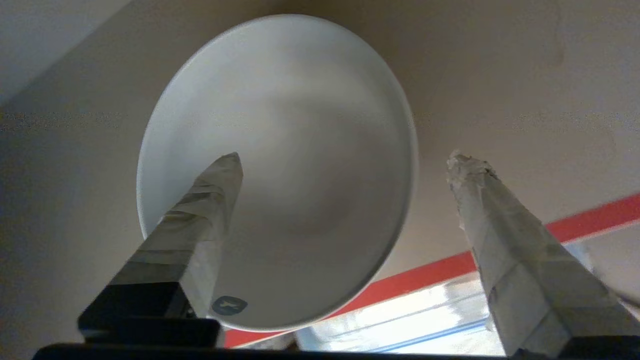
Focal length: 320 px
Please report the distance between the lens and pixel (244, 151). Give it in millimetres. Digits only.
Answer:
170
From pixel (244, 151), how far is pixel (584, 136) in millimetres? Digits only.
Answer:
155
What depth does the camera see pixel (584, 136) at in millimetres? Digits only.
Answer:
131
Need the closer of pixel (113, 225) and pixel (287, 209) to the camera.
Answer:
pixel (287, 209)
